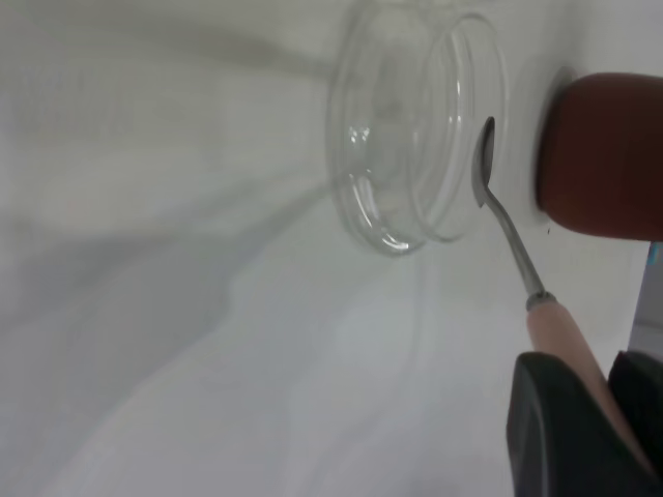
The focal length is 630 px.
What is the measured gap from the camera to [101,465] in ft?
0.485

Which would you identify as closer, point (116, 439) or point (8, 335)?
point (8, 335)

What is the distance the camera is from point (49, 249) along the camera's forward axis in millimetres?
126

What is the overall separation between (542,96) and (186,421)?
0.889ft

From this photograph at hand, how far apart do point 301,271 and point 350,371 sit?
0.187 ft

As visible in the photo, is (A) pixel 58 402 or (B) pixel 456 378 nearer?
(A) pixel 58 402

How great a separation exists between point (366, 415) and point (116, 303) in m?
0.140

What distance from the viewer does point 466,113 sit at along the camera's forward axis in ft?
0.895

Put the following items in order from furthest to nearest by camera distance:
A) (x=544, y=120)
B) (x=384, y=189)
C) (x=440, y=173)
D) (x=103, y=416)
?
(x=544, y=120) → (x=440, y=173) → (x=384, y=189) → (x=103, y=416)

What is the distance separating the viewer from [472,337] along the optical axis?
34.2 cm

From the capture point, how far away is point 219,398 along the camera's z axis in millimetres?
178

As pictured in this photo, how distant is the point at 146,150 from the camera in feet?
0.462

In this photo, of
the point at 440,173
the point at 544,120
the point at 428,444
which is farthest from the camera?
the point at 544,120

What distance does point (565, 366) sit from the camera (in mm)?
117

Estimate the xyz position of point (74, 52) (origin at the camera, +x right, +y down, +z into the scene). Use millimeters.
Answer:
(-51, -39, 123)

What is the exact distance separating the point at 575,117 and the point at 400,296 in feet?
0.551

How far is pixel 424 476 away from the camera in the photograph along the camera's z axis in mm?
325

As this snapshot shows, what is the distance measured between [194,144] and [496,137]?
0.636ft

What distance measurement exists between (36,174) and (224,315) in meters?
0.066

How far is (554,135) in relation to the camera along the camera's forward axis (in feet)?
1.169

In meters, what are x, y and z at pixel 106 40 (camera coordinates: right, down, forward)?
(-0.046, -0.043, 0.128)

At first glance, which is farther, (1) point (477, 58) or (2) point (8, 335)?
(1) point (477, 58)

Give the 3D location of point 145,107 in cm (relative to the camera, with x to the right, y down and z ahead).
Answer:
(-4.2, -3.2, 13.8)
